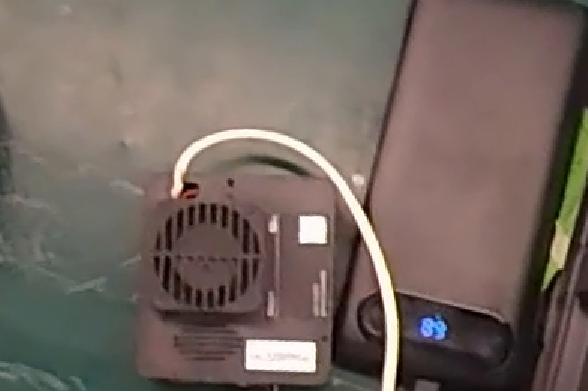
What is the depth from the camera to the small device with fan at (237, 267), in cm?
38.9
